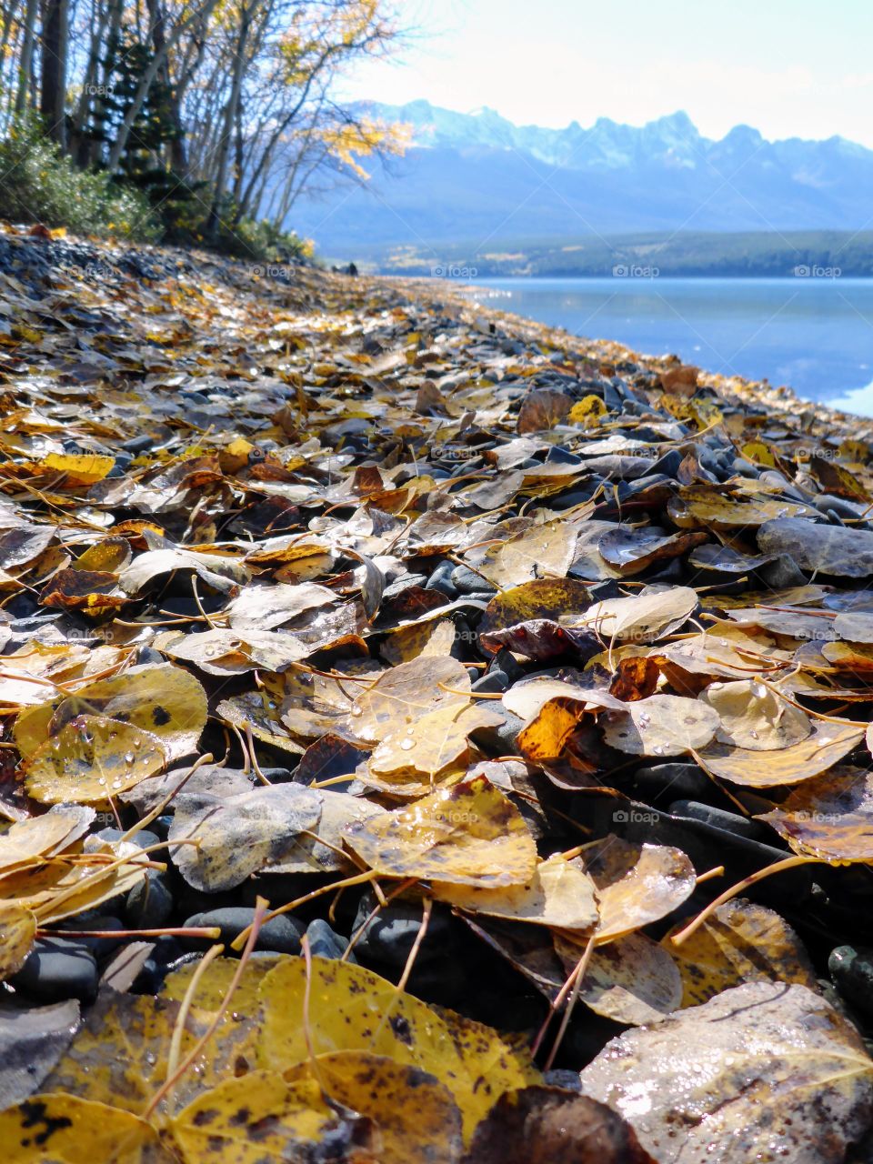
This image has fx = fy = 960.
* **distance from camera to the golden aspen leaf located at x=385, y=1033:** 7 inches
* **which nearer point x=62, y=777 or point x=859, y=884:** point x=859, y=884
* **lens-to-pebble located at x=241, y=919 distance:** 8 inches
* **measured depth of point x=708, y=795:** 9 inches
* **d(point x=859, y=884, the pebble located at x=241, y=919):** 5 inches
